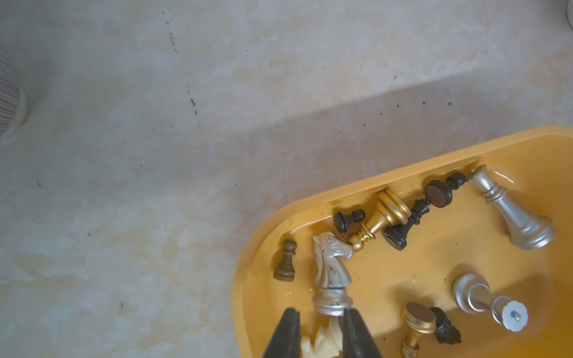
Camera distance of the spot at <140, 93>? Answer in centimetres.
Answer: Roughly 20.7 centimetres.
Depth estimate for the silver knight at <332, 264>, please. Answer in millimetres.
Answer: The camera is 176 millimetres from the silver knight at <332, 264>.
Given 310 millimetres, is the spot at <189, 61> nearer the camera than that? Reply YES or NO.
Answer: YES
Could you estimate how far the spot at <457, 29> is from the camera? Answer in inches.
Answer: Around 7.9 inches.
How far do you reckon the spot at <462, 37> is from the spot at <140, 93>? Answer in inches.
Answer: About 10.7 inches.
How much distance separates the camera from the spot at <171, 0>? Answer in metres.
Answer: The spot at <171, 0> sits about 0.211 metres away.
